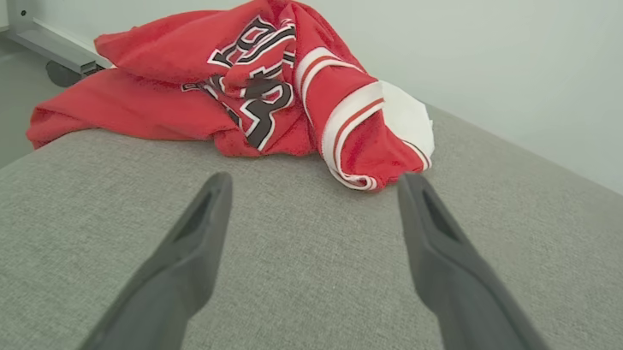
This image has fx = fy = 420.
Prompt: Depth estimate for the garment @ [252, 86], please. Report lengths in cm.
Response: about 26.8 cm

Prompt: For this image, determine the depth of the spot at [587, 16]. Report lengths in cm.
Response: about 52.5 cm

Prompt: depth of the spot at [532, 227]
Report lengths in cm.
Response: about 32.0 cm

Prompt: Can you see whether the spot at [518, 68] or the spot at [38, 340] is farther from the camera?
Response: the spot at [518, 68]

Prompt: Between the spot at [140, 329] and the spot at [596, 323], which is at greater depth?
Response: the spot at [596, 323]

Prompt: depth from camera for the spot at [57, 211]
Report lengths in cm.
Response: about 23.5 cm

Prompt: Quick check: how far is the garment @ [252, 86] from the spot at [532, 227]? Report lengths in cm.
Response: about 23.4 cm

